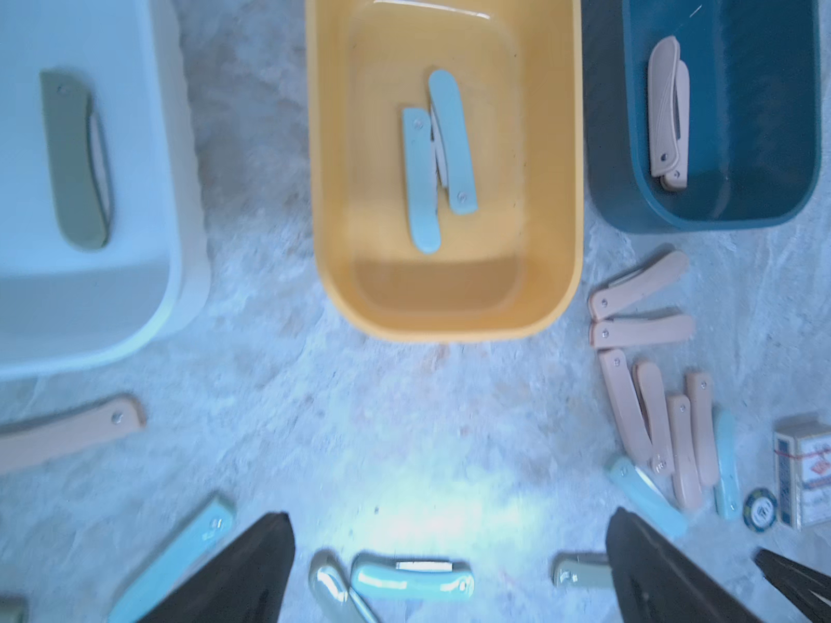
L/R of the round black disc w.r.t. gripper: right
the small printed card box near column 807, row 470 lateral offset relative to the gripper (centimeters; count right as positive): 33.1
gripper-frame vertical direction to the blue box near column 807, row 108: up
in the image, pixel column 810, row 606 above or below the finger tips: below
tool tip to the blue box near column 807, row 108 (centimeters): 37.5
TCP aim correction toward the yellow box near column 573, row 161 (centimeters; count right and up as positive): [7.6, 7.5]
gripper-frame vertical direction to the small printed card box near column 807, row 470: down
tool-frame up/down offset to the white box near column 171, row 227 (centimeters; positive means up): 5.2
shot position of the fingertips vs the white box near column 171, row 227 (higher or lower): lower
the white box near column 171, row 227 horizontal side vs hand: left
